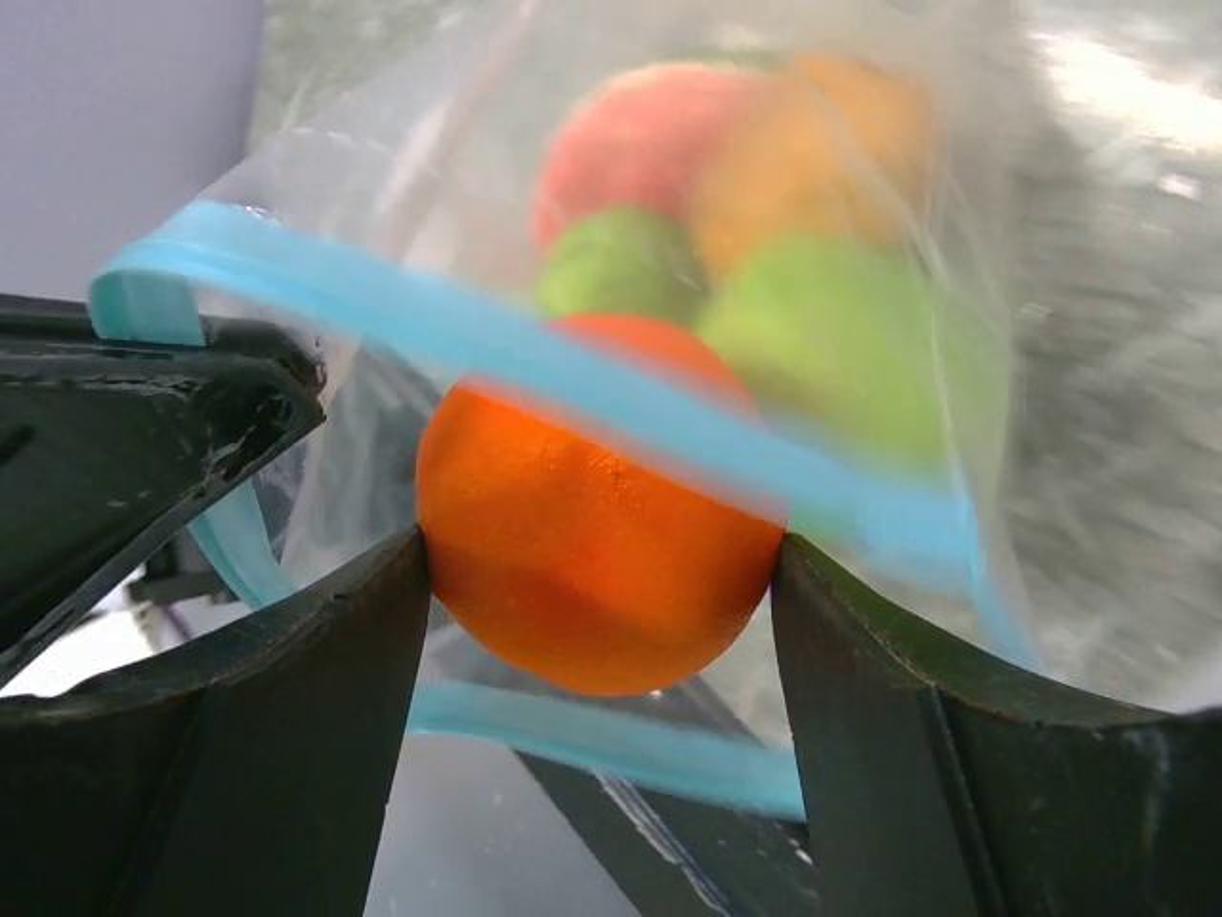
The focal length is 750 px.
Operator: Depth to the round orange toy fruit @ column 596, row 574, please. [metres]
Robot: 0.129 metres
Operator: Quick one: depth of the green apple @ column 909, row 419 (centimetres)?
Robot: 24.1 centimetres
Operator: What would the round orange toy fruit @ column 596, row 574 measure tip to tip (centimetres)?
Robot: 6.6 centimetres
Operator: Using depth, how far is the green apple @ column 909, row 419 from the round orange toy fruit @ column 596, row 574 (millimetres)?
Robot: 152 millimetres
